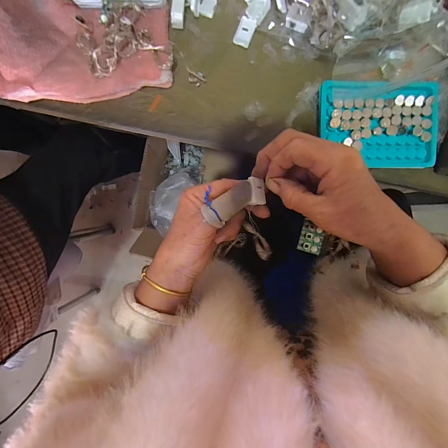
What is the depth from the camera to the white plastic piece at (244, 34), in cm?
27.5
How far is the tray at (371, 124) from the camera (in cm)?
27.9
